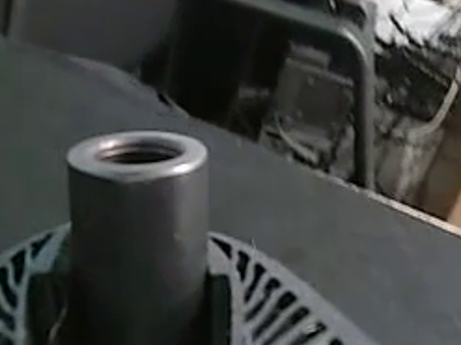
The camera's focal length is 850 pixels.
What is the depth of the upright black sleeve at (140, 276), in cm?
11.3
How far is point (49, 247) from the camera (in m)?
0.12
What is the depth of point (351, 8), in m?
1.28
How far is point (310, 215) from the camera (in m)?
0.39
